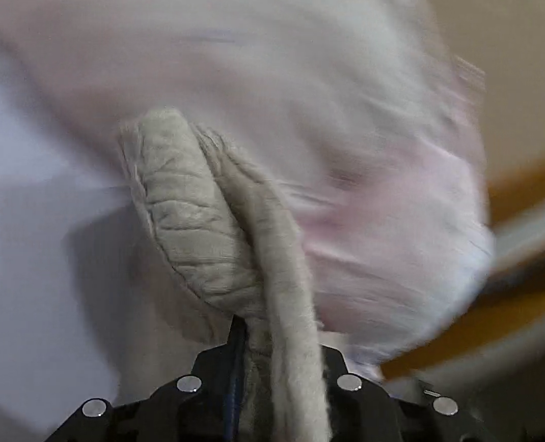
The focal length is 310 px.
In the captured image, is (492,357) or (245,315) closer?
(245,315)

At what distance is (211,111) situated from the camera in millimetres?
248

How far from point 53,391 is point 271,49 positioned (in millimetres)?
285

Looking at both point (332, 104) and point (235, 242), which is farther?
point (332, 104)

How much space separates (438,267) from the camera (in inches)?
17.97

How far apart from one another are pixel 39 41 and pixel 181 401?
25.6 cm

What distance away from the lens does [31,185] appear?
165 mm

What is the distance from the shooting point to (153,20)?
181 millimetres

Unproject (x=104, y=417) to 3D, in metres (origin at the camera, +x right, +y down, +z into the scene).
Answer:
(-0.041, 0.047, 0.057)

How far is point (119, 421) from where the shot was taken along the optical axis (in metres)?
0.061

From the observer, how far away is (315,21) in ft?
0.767

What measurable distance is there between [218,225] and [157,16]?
17.9 cm

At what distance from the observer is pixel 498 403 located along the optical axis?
7.051 feet

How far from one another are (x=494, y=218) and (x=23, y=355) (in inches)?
31.79

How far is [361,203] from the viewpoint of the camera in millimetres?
395

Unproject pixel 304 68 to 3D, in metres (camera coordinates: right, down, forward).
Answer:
(0.028, -0.133, 0.250)

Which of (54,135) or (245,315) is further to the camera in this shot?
(54,135)

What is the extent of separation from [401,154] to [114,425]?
0.371m

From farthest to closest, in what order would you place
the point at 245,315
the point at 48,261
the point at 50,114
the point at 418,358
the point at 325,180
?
the point at 418,358, the point at 325,180, the point at 50,114, the point at 48,261, the point at 245,315

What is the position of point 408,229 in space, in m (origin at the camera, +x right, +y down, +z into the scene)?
(0.191, 0.009, 0.413)

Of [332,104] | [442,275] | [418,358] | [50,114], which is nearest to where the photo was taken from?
[50,114]

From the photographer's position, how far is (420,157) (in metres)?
0.364

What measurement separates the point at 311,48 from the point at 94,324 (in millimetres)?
273
